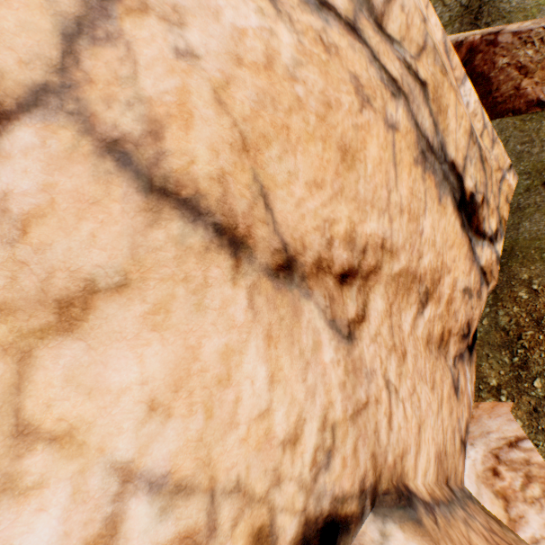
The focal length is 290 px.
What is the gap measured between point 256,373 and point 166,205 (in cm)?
143

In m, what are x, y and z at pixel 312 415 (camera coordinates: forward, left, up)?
(2.63, -0.37, -1.31)

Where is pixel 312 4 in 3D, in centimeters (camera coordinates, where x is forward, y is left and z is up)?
(361, -50, 332)

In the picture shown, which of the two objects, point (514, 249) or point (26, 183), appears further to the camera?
point (514, 249)

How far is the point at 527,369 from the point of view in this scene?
23.5 ft

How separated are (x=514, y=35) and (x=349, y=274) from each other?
14638 millimetres

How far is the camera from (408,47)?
5.19 metres

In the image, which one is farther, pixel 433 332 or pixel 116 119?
pixel 433 332

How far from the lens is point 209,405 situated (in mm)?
1946

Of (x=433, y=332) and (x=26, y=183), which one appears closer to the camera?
(x=26, y=183)

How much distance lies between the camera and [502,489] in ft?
19.6

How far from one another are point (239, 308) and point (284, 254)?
76 centimetres

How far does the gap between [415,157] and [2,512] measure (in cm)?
610

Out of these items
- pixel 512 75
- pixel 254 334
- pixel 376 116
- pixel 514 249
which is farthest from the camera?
pixel 512 75

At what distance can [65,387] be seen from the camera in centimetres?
161

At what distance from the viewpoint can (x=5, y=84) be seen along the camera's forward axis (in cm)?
173

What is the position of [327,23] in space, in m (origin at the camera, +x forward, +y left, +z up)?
(3.73, -0.71, 3.19)

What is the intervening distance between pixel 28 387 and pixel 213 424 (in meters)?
1.08

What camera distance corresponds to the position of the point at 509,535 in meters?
5.21

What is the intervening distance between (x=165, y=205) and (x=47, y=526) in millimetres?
1919

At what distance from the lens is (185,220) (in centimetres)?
208

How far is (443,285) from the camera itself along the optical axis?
593 cm

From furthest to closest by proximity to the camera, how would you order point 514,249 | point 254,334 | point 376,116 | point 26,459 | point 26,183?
point 514,249, point 376,116, point 254,334, point 26,183, point 26,459
